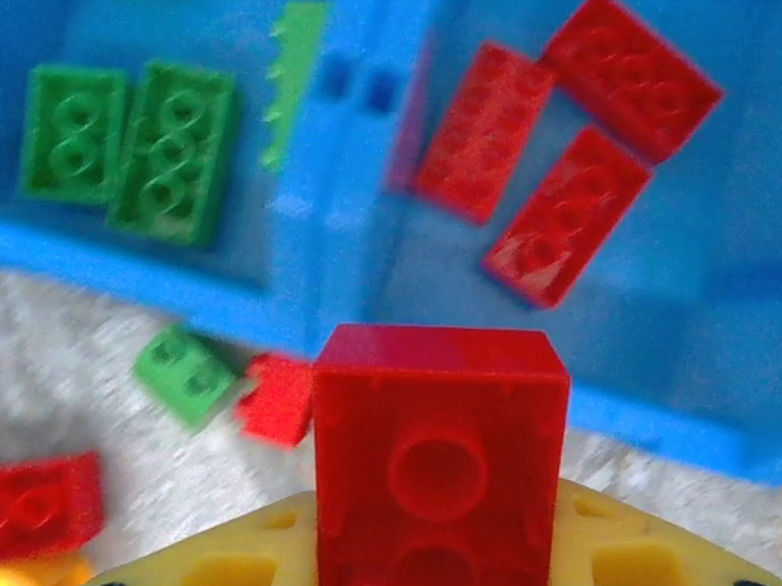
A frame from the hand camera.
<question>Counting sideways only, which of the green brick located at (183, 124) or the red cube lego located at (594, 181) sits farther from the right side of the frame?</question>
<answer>The green brick.</answer>
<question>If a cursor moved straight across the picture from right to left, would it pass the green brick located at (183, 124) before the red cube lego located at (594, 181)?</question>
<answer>No.</answer>
